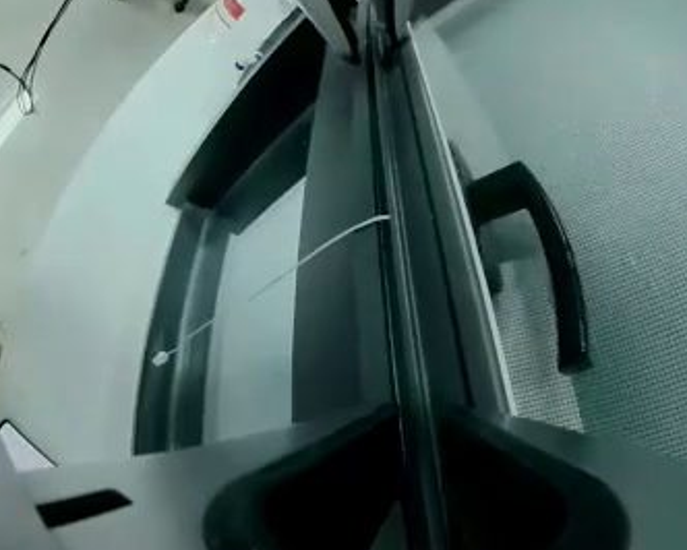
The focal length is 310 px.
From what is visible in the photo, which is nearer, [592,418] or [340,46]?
[592,418]

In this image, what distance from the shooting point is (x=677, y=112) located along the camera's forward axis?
4.26 inches

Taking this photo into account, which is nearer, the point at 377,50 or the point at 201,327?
the point at 377,50

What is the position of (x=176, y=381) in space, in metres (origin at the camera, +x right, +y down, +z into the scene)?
(-0.370, 0.231, 0.662)

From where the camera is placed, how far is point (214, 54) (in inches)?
37.93

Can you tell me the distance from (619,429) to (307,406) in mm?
163

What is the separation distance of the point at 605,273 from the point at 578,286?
1.68 inches

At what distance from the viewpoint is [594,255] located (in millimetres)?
139

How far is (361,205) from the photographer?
157mm

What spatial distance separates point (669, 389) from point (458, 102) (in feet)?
0.943

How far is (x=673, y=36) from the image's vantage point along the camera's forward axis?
110mm

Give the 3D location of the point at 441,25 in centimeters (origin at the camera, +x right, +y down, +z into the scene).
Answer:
(11.6, -33.9, 33.3)

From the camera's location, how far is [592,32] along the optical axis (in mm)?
167

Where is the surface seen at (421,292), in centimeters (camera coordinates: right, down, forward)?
(3.3, 0.8, 13.0)

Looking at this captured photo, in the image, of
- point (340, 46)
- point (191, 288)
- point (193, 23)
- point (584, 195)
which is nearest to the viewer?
point (584, 195)

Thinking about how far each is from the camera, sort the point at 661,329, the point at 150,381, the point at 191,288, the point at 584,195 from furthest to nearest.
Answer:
the point at 191,288, the point at 150,381, the point at 584,195, the point at 661,329

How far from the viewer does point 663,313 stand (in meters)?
0.103

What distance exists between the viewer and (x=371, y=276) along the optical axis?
0.455ft

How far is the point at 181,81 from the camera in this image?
2.878ft

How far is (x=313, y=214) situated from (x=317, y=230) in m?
0.020

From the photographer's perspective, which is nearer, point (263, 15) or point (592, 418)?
point (592, 418)

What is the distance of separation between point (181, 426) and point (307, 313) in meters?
0.630

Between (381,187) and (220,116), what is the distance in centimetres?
56.2
